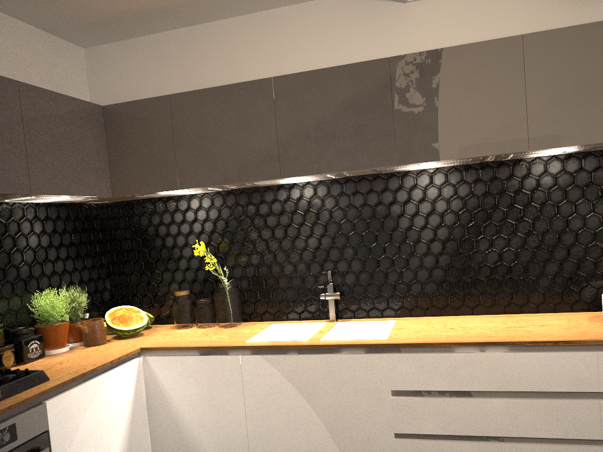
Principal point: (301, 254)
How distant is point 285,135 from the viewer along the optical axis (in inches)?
107

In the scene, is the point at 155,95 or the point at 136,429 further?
the point at 155,95

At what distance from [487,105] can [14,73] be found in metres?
2.48

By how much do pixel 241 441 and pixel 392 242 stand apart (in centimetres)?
134

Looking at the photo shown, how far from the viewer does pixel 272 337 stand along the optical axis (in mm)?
3059

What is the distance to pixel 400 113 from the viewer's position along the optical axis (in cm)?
254

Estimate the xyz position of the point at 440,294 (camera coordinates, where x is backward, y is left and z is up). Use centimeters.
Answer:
(-290, -77, -22)

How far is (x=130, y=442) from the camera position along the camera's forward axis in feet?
8.63

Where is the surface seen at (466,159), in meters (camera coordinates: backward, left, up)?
(-2.52, -0.80, 0.46)

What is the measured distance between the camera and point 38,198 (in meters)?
2.63

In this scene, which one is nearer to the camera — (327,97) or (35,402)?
(35,402)

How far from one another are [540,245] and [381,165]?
954 mm

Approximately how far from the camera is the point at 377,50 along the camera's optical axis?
2.90m

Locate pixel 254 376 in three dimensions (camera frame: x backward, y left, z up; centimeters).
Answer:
(-260, 24, -61)

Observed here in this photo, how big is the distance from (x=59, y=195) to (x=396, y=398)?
1924 millimetres

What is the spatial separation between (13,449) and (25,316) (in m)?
1.01

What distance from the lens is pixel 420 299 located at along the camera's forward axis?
293 cm

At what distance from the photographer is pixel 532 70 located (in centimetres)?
237

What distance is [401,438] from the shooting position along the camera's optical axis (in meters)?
2.43

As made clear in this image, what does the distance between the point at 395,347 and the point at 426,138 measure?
1.01 m

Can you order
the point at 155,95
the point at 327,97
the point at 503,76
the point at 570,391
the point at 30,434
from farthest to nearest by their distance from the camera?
the point at 155,95 > the point at 327,97 > the point at 503,76 > the point at 570,391 > the point at 30,434

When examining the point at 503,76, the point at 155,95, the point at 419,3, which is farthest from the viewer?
the point at 155,95

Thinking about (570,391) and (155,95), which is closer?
(570,391)
